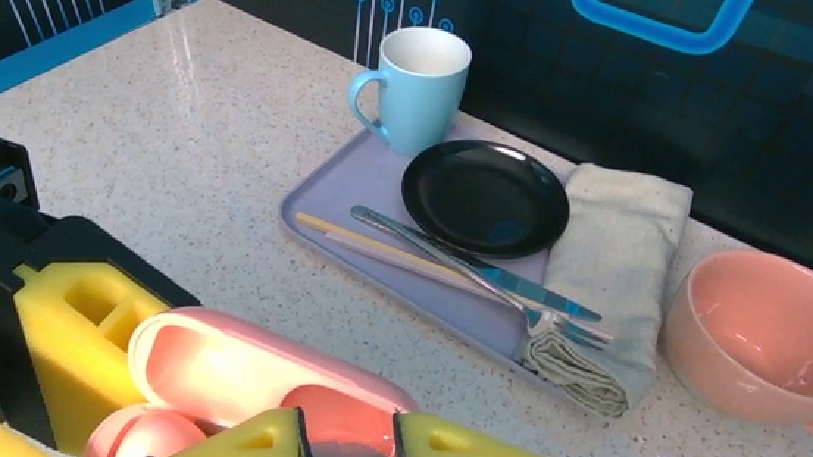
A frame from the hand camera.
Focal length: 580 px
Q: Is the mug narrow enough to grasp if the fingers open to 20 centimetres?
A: yes
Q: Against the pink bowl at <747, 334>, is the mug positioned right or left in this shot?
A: left
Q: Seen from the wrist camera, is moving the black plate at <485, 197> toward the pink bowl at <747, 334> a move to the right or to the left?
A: right
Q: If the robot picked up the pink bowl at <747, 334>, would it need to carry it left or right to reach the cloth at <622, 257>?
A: left
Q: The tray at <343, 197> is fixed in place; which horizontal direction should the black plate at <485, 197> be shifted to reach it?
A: left
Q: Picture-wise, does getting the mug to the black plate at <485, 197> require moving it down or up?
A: down
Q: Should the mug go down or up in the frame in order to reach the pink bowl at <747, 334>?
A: down
